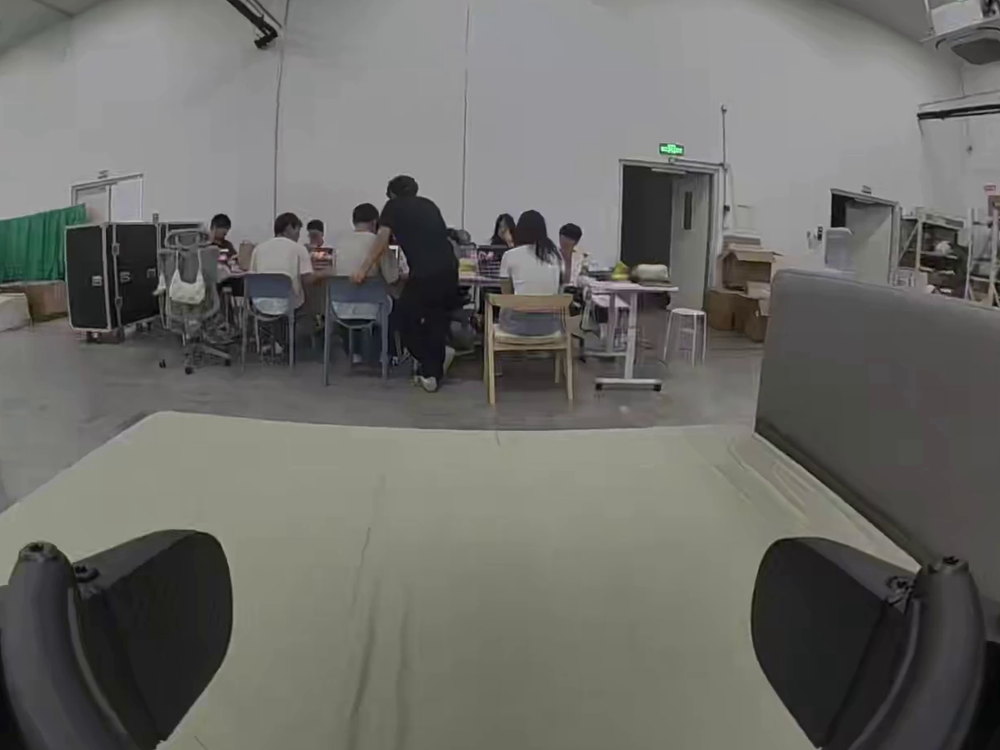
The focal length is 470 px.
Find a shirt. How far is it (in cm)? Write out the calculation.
Location: (417, 222)
Edge pixels: (397, 198), (448, 277)
Size in the image = sqrt((448 - 397)^2 + (277 - 198)^2) = 94 px
Physical size: about 62.3 cm
Depth = focal length * physical size / size in the image = 470 * 62.3 / 94 = 311.5 cm
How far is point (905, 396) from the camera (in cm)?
71.3
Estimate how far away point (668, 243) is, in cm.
687.8
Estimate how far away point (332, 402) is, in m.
2.855
